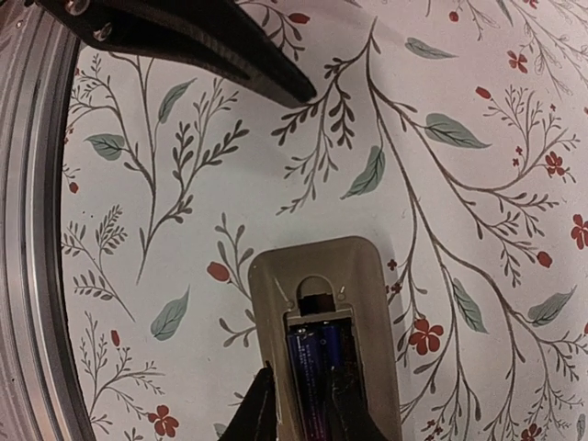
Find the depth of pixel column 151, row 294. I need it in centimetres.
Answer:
13.4 cm
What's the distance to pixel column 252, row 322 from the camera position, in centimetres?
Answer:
12.6 cm
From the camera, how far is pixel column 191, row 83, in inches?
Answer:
5.7 in
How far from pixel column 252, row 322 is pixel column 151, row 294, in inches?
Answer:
2.0 in
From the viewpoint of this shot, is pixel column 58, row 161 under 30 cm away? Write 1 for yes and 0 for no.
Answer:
1
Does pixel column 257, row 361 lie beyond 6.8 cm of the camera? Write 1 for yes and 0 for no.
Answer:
1
